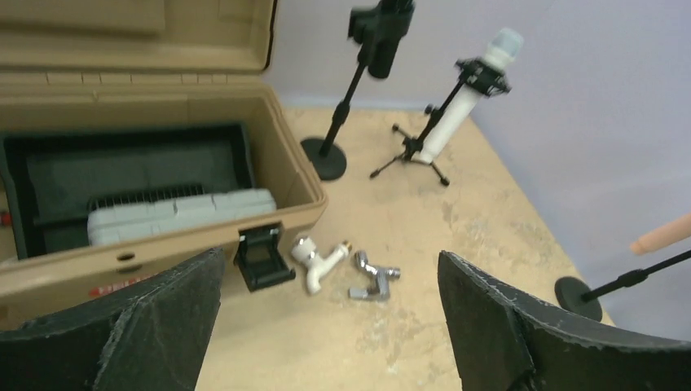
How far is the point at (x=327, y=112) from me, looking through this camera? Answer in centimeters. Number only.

81.4

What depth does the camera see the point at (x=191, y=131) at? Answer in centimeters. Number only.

49.6

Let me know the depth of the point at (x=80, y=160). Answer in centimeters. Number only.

44.6

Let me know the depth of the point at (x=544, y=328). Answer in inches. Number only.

2.8

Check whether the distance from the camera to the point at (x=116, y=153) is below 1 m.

Yes

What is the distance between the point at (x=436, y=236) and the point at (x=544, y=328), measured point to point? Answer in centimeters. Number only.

65.5

